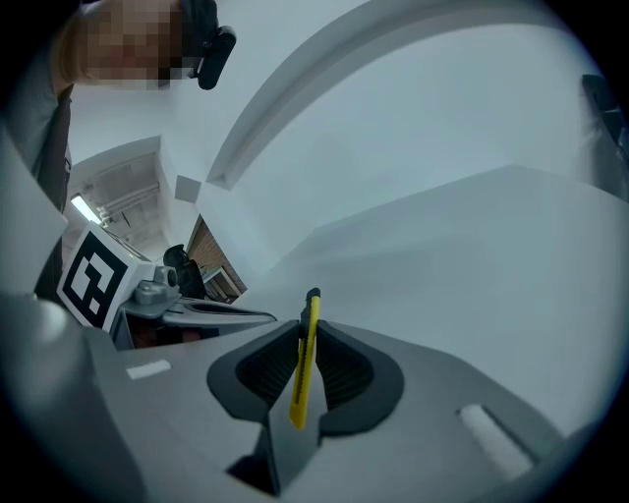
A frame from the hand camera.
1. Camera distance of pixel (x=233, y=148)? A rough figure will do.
31 inches
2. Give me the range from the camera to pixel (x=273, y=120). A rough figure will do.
25 inches
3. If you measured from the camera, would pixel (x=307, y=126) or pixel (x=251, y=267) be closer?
pixel (x=307, y=126)
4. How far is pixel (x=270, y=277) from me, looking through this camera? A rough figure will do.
19 inches
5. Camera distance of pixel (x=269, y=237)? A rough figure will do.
44 inches
